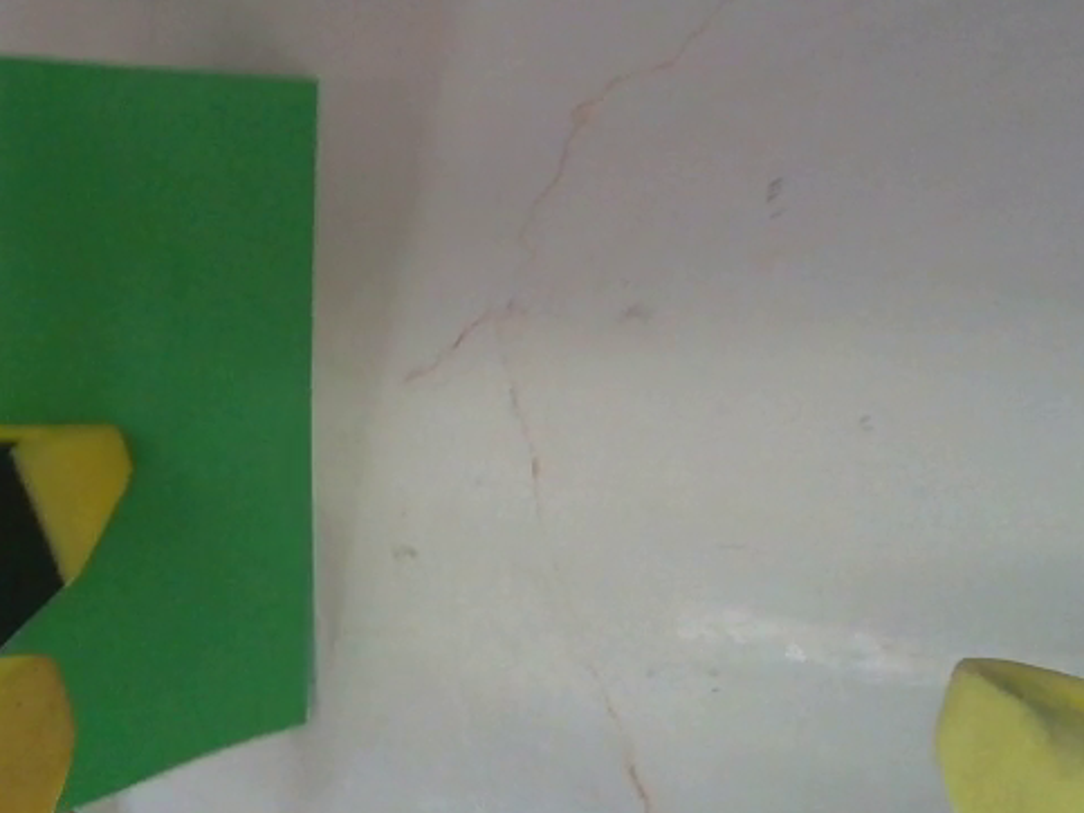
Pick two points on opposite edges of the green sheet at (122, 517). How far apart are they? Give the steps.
Real size ≈ 19.6 cm
Endpoints: (122, 68), (122, 784)
Apparent size = 784 − 68 = 716 px
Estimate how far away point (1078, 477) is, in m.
0.125
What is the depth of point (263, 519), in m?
0.259
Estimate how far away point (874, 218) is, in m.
0.137
